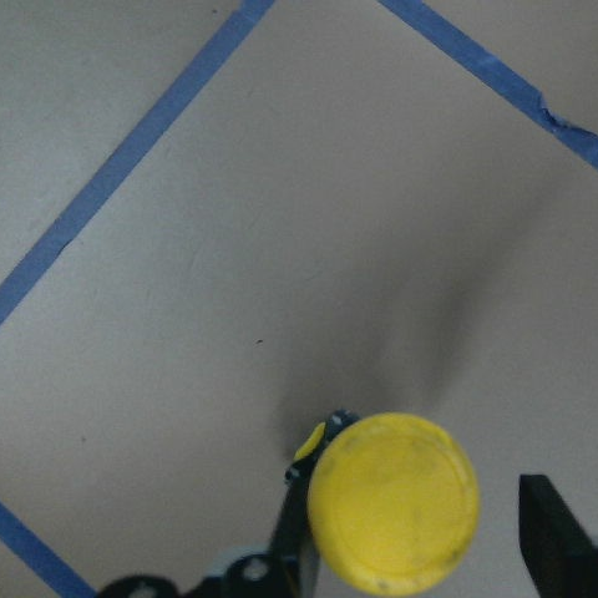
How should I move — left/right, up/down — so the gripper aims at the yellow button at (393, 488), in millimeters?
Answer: left 8 mm, up 16 mm
